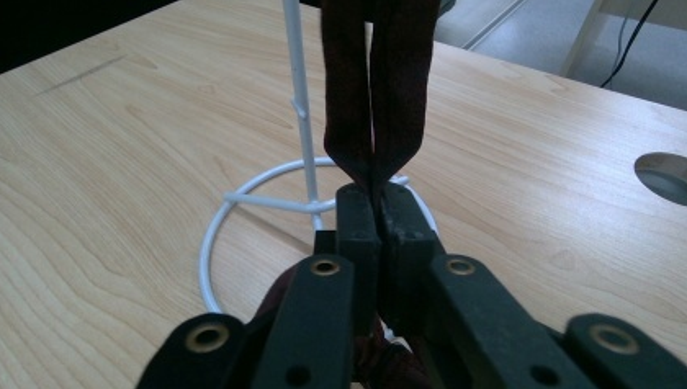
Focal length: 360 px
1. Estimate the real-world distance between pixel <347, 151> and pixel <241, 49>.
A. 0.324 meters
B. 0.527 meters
A. 0.324 meters
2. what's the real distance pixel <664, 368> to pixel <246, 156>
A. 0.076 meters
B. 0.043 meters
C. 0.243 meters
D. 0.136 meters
C. 0.243 meters
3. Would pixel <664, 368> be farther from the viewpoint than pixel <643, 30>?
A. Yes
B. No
B. No
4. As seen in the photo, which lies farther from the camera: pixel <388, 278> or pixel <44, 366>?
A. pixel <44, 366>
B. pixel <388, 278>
A. pixel <44, 366>
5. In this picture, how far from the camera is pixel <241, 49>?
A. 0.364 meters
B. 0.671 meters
A. 0.364 meters
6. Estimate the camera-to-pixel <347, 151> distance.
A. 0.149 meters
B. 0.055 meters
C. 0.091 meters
C. 0.091 meters
